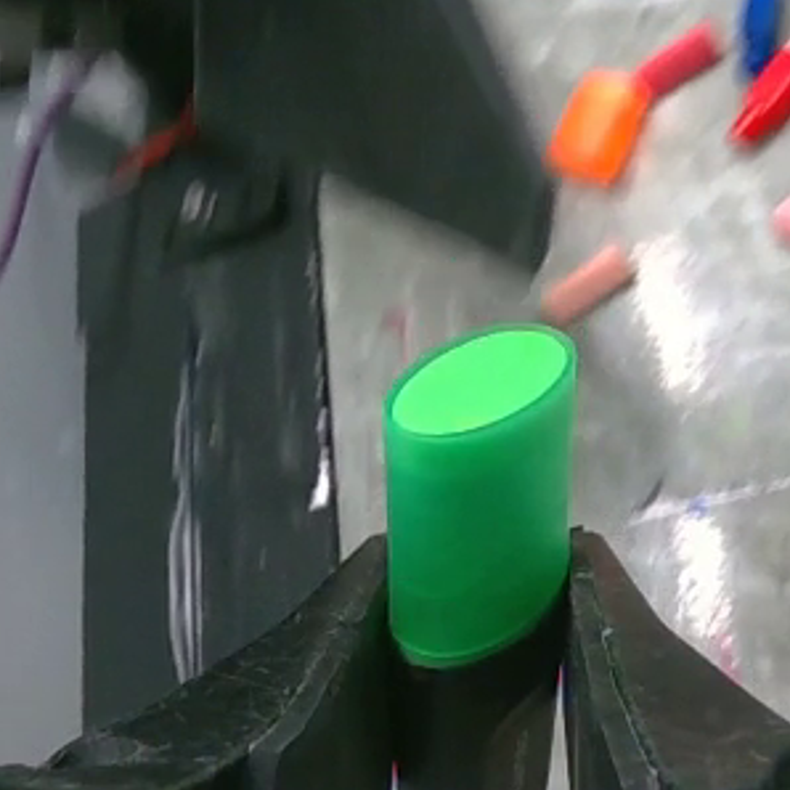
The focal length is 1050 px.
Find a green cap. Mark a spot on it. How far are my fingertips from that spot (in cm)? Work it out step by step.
Where the fingertips would meet: at (480, 556), depth ≈ 14.9 cm
Green cap: at (483, 412), depth ≈ 10.4 cm
Ahead = object depth - fingertip depth = 10.4 - 14.9 = -4.5 cm
Right of the fingertips ≈ 0.2 cm
Down from the fingertips ≈ -2.0 cm
Straight-line distance = √(ahead² + right² + down²) = √((-4.5)² + 0.2² + (-2.0)²) = 4.9 cm
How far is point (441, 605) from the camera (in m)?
0.114
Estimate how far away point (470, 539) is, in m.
0.109
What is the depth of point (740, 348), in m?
0.322
